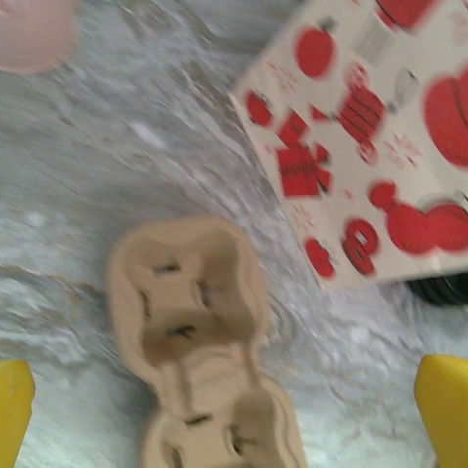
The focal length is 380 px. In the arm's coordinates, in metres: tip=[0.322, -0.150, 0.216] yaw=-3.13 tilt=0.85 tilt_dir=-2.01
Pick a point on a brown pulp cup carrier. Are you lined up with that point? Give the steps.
Brown pulp cup carrier: pixel (188, 290)
Going straight down, the gripper lands at: (93, 359)
Error right in the image ≈ 0.064 m
Error up in the image ≈ 0.050 m
Image right, in the arm's axes = (cos(yaw), sin(yaw)) = (cos(-3.13), sin(-3.13)) = (-1.000, -0.012)
Image up, in the arm's axes = (-sin(yaw), cos(yaw)) = (0.012, -1.000)
Move = error right × image right + error up × image up = 0.064 × (-1.000, -0.012) + 0.050 × (0.012, -1.000) = (-0.063, -0.051) m
New position = tip + move = (0.322, -0.150) + (-0.063, -0.051) = (0.259, -0.201) m
Length of the move = √((-0.063)² + (-0.051)²) = 0.081 m
Lined up (within 0.02 m)? 0.081 ≥ 0.02, so no
